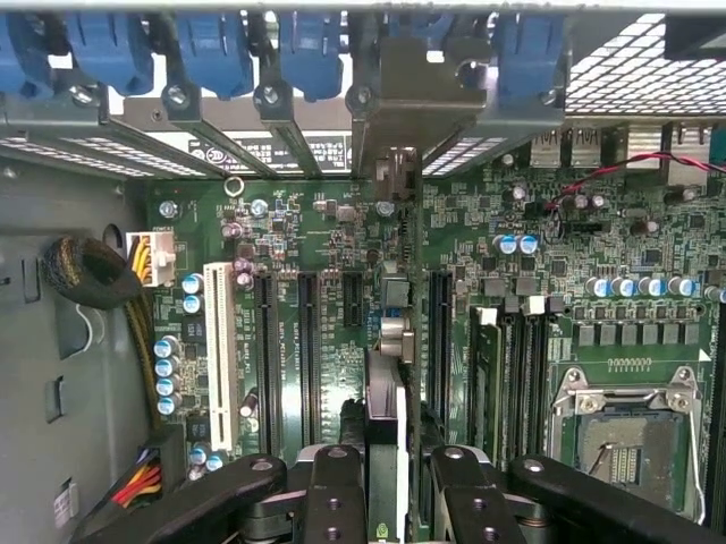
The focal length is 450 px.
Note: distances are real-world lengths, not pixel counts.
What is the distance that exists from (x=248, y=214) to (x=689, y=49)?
170mm

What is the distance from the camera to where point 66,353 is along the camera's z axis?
0.524 feet

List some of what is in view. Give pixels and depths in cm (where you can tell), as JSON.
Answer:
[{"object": "motherboard", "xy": [545, 285], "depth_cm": 21.3}, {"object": "gpu", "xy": [386, 421]}]

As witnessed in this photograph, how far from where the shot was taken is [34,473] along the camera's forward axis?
143 mm

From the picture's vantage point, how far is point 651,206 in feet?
0.690

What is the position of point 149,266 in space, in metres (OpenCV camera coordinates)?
(-0.088, -0.004, 0.184)

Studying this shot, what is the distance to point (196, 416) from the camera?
0.697 feet

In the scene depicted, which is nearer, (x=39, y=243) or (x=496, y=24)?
(x=496, y=24)

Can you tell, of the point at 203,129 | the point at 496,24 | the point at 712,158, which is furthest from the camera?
the point at 712,158

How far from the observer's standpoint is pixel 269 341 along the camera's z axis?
212 mm

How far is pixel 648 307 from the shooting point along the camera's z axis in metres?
0.215

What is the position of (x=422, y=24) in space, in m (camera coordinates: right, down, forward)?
(0.012, -0.049, 0.086)

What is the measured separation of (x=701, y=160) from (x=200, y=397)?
0.798ft

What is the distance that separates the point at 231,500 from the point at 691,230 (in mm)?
232

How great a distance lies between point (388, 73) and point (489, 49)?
21mm

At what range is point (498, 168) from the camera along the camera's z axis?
0.675 feet

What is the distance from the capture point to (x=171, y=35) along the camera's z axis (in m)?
0.089

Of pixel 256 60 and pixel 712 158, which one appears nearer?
pixel 256 60
